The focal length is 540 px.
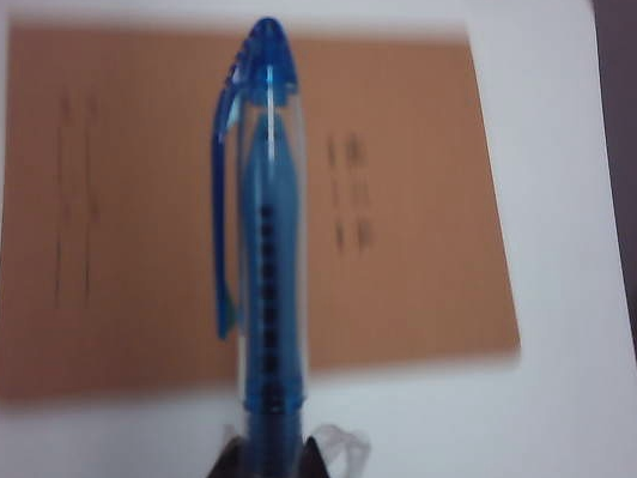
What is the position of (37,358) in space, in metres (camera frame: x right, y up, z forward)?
(-0.123, -0.052, 0.240)

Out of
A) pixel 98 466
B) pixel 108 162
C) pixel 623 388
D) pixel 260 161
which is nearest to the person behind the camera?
pixel 260 161

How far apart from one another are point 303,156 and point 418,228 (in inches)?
2.89

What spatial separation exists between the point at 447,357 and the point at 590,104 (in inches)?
7.51

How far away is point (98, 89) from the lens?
0.28 m

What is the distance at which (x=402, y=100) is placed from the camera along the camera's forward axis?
0.32 m

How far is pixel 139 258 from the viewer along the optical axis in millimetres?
259

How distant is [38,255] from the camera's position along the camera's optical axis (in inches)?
9.82

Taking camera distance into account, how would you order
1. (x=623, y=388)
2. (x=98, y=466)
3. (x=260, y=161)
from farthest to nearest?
(x=623, y=388) → (x=98, y=466) → (x=260, y=161)

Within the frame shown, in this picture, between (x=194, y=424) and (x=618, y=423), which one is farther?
(x=618, y=423)

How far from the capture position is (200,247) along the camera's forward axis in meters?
0.27

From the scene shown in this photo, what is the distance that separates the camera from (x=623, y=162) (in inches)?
30.97

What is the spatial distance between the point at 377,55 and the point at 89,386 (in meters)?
0.23

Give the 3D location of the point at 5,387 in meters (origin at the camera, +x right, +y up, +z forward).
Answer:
(-0.134, -0.064, 0.234)

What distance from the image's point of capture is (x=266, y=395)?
0.308 feet

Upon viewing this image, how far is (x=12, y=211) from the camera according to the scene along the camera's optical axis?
0.827 feet

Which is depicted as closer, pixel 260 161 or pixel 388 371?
pixel 260 161

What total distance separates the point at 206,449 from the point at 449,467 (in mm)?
119

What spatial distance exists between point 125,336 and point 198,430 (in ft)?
0.18

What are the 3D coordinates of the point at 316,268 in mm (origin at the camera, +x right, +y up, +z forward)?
(-1, -15, 278)

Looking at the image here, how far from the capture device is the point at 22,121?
26.3 cm

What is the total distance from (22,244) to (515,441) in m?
0.26
